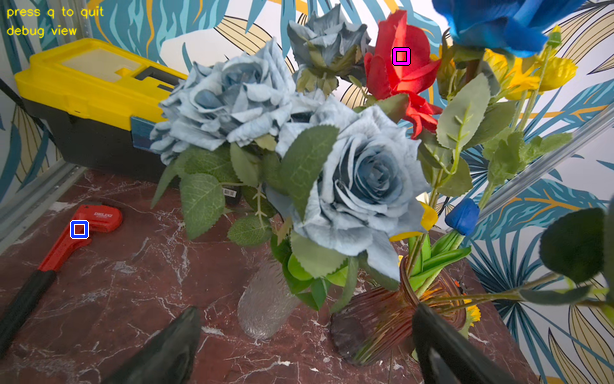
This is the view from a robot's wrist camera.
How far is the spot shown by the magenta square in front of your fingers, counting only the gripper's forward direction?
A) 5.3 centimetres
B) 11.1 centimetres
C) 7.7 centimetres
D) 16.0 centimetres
B

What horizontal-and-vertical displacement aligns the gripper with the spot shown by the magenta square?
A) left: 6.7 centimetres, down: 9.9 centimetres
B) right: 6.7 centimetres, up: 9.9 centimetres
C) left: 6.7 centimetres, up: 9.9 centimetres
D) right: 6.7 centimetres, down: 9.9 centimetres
B

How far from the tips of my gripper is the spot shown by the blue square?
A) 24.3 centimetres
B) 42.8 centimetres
B

